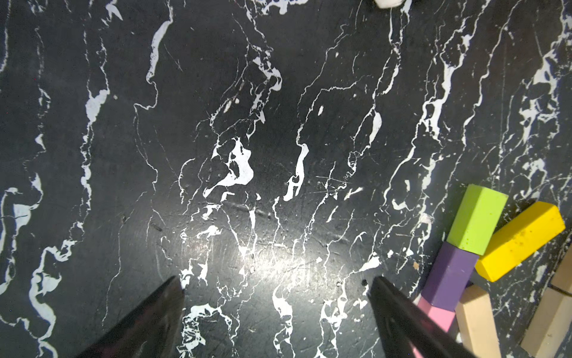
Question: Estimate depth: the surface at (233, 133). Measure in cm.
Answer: I'd estimate 17.7 cm.

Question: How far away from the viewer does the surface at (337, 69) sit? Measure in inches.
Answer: The depth is 7.0 in.

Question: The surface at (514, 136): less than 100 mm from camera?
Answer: Nope

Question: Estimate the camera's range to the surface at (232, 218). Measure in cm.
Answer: Approximately 18.7 cm.

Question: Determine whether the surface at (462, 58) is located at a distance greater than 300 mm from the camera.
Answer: Nope

